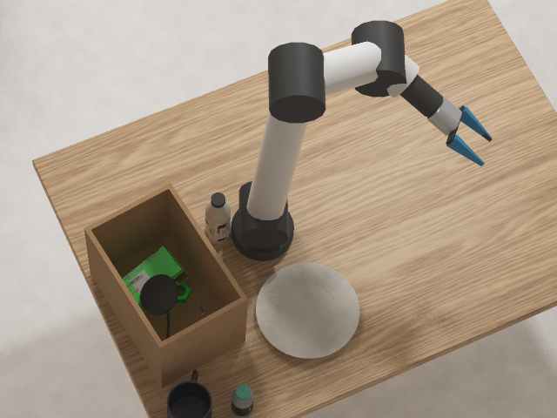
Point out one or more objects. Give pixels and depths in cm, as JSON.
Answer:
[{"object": "plate", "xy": [307, 310], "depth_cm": 357.9}, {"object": "coaster", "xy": [159, 294], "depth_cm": 347.9}]

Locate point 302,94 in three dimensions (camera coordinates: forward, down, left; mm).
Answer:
(3026, -203, -42)

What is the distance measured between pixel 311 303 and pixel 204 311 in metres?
0.224

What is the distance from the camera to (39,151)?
14.679 ft

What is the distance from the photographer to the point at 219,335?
3431 millimetres

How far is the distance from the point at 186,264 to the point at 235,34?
3.950 feet

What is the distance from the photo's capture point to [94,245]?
339.1 centimetres

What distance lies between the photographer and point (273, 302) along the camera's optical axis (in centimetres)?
358.0

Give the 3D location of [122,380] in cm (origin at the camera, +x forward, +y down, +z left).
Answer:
(420.2, 42.2, 38.5)

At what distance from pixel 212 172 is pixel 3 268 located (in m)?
0.851

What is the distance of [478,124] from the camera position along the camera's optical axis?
11.031 feet

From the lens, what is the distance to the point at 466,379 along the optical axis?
4.240 meters

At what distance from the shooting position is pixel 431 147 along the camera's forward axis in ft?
12.368

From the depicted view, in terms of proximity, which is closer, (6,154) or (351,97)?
(351,97)

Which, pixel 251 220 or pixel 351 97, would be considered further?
pixel 351 97

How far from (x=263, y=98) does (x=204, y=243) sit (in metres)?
0.526

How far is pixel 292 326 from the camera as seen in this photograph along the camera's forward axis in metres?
3.562

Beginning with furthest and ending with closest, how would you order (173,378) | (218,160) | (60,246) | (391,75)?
(60,246)
(218,160)
(173,378)
(391,75)
